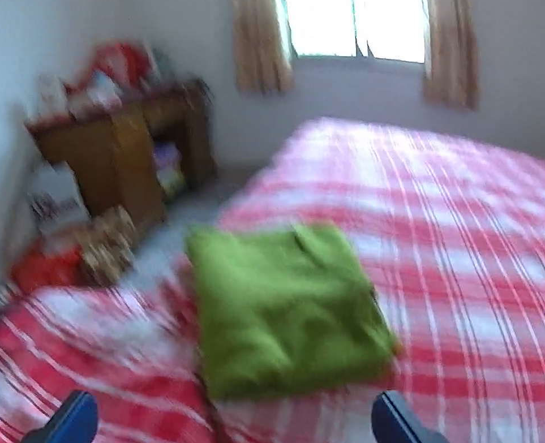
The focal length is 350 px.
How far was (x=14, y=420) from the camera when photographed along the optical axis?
0.785 ft

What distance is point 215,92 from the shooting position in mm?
2262

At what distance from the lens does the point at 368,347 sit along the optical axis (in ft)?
1.064

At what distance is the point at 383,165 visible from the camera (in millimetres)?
959

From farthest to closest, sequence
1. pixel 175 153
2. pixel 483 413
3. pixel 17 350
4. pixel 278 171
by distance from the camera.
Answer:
1. pixel 175 153
2. pixel 278 171
3. pixel 17 350
4. pixel 483 413

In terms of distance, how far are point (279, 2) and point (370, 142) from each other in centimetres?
135.5

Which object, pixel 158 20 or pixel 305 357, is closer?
pixel 305 357

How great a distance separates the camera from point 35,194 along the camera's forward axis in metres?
1.440

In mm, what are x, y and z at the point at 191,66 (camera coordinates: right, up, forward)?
(-518, 1098, 2197)

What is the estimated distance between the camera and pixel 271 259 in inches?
17.52

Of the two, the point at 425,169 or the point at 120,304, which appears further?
the point at 425,169

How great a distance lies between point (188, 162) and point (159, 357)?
6.402ft

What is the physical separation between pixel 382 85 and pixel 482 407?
7.025 ft

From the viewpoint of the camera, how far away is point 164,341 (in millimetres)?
344

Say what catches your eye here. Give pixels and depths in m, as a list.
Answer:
- bed (497, 308): 0.409 m
- folded green garment (287, 313): 0.348 m

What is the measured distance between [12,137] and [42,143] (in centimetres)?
17.6

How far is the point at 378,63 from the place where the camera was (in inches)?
79.13

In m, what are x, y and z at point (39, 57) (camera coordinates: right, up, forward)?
(-1.170, 0.962, 1.405)
